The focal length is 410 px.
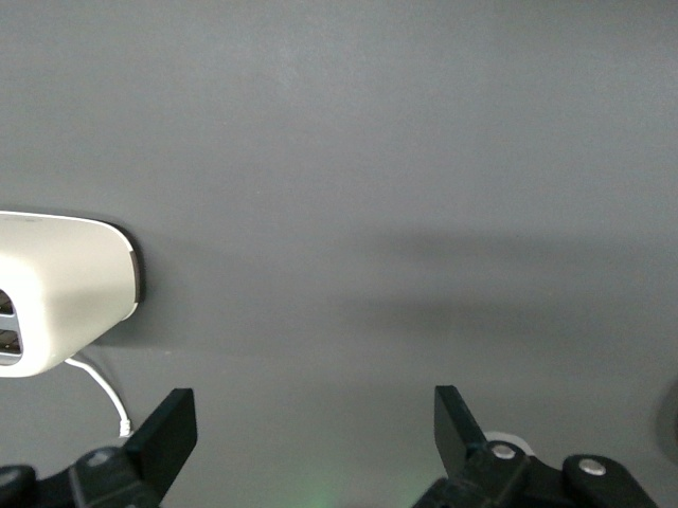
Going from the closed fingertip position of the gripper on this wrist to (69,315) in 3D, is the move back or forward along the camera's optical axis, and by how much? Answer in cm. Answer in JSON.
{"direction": "forward", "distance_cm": 23.9}

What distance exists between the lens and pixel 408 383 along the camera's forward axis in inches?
21.45

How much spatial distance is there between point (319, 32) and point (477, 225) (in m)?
0.27

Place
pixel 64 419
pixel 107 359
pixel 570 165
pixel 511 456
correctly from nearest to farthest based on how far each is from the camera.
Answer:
pixel 511 456
pixel 570 165
pixel 107 359
pixel 64 419

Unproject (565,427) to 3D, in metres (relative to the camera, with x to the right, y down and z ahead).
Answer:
(0.298, 0.226, 0.545)

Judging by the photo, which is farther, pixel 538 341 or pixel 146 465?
pixel 538 341

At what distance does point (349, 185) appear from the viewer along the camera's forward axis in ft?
1.55

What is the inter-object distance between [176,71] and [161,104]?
40mm

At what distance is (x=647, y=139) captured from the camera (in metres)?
0.43

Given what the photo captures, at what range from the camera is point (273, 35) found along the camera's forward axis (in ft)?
1.42

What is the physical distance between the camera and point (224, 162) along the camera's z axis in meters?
0.48

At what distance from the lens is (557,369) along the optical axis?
52.1 cm

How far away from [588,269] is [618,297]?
0.05 metres

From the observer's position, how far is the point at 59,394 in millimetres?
599

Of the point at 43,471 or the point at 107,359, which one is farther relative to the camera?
the point at 43,471

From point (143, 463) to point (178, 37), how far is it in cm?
45.7

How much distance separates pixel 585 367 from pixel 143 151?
60.5 centimetres

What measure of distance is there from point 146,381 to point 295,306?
0.825ft

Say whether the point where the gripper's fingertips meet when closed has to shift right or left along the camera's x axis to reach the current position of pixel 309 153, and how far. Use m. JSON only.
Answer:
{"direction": "left", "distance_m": 0.026}

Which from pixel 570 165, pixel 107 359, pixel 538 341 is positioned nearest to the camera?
pixel 570 165

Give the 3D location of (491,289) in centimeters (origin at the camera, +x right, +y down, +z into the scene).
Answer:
(18.0, 3.7, 49.7)

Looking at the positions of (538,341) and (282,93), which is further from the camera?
(538,341)

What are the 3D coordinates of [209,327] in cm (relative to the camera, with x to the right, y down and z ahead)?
(-17.7, 9.2, 54.5)

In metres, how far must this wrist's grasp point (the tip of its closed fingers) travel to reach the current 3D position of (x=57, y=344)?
0.35

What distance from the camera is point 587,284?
1.589 feet

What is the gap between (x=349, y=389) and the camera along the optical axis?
555 millimetres

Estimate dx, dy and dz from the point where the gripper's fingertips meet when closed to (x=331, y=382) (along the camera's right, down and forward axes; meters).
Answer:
(-0.005, 0.105, 0.390)
